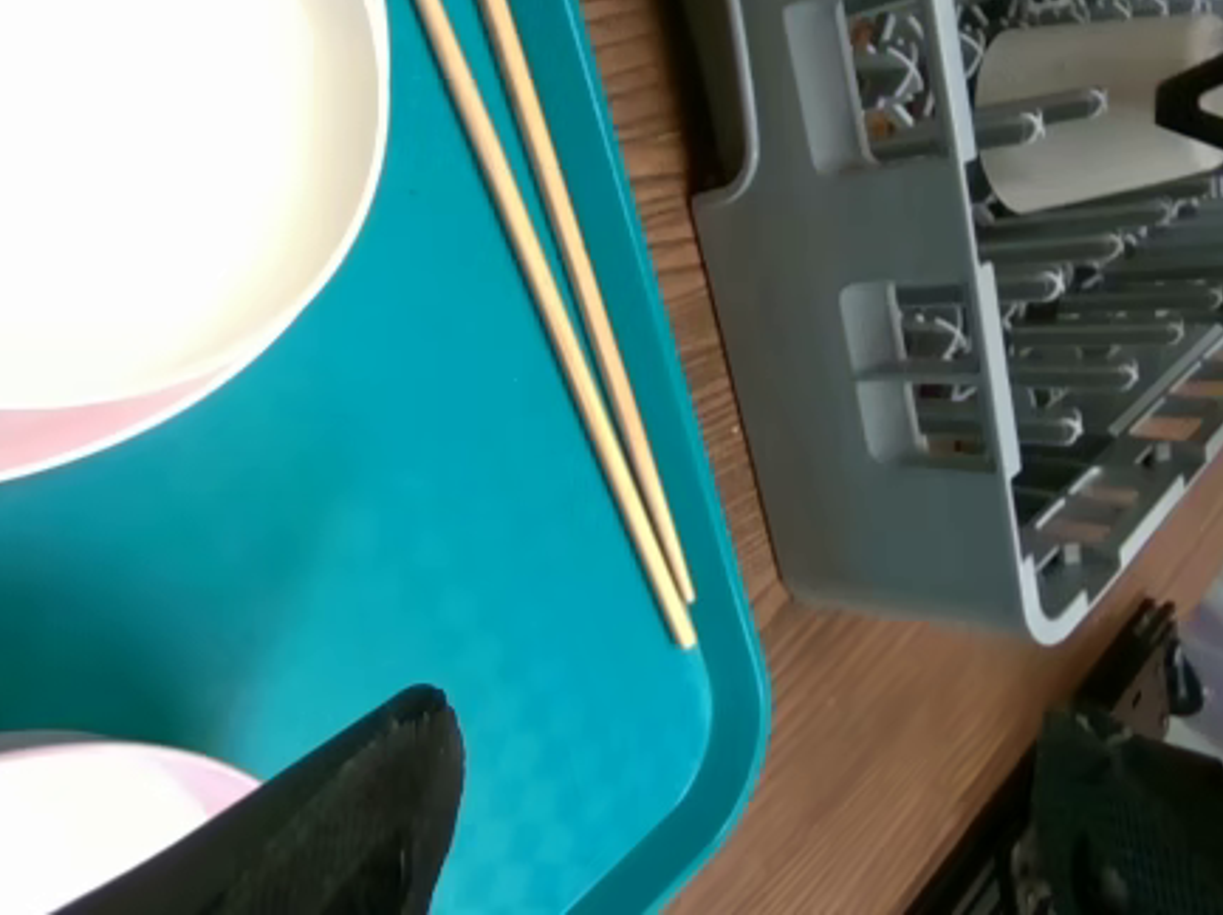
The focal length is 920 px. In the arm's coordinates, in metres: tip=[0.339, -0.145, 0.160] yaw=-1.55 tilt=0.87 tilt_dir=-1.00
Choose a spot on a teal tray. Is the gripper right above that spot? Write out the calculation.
Teal tray: at (343, 543)
Going straight down, the gripper lands at: (236, 523)
Offset right in the image ~ 0.025 m
Offset up in the image ~ -0.008 m
Image right, in the arm's axes = (cos(yaw), sin(yaw)) = (cos(-1.55), sin(-1.55)) = (0.021, -1.000)
Image up, in the arm's axes = (-sin(yaw), cos(yaw)) = (1.000, 0.021)
Move = offset right * image right + offset up * image up = 0.025 * (0.021, -1.000) + (-0.008) * (1.000, 0.021) = (-0.007, -0.025) m
Target = tip + move = (0.339, -0.145) + (-0.007, -0.025) = (0.332, -0.170) m
Length of the move = sqrt((-0.007)**2 + (-0.025)**2) = 0.026 m
Lined up (within 0.02 m)? 0.026 >= 0.02, so no
